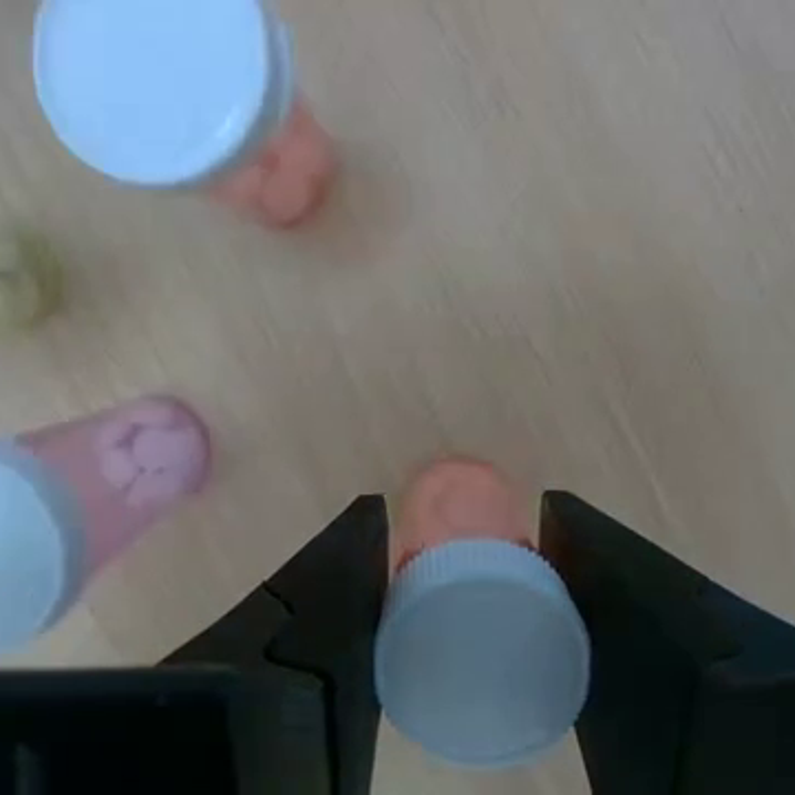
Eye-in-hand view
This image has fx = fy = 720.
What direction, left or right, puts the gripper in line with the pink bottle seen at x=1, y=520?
left
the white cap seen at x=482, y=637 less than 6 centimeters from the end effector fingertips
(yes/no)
Yes.
